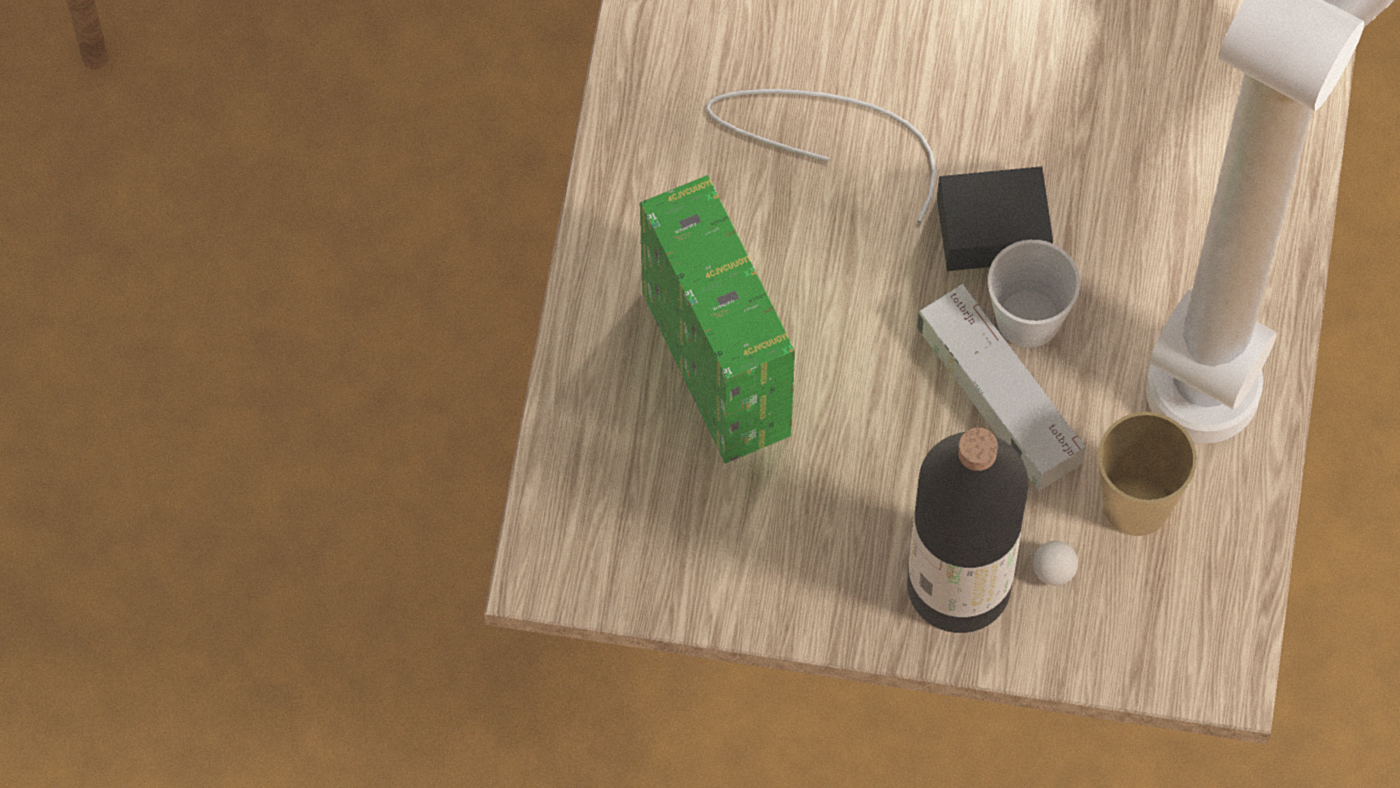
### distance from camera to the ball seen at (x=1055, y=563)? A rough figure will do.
Roughly 413cm.

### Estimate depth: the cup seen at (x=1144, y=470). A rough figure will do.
Roughly 418cm.

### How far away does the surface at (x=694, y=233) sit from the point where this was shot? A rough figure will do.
Roughly 408cm.

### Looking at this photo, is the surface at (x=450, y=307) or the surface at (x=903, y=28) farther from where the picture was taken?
The surface at (x=450, y=307).

